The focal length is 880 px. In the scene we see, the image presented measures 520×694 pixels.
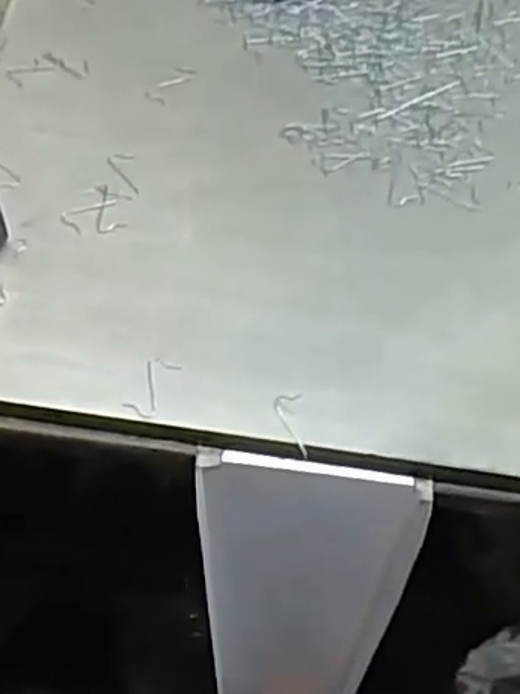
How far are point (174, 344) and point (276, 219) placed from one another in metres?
0.105

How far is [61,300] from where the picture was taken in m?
0.472

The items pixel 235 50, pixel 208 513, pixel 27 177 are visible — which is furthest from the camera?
pixel 235 50

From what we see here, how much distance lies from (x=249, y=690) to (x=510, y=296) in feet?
0.855

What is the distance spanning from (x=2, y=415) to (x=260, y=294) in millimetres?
154

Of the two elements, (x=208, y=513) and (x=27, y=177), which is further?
(x=27, y=177)

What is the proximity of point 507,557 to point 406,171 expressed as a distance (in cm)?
52.0

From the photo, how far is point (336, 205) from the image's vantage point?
0.530 metres

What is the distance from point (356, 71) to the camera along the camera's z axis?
59.0 cm

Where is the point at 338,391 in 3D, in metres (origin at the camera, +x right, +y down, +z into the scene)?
(0.040, 0.024, 0.460)

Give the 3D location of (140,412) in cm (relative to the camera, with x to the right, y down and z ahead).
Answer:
(-5.9, 3.3, 43.4)

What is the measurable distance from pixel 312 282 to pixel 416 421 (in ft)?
0.329

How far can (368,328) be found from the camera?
19.18 inches

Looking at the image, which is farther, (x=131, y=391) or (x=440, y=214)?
(x=440, y=214)

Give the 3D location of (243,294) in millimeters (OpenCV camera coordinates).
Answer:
(-10, -28, 491)

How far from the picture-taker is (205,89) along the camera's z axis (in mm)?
569

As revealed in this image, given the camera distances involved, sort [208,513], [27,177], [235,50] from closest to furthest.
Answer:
[208,513]
[27,177]
[235,50]

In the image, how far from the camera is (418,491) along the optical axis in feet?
1.453

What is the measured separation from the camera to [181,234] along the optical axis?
19.91 inches

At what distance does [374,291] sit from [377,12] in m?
0.231

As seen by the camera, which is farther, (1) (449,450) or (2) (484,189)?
(2) (484,189)

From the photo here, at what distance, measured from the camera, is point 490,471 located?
1.437ft

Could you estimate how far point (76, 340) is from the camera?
459 millimetres
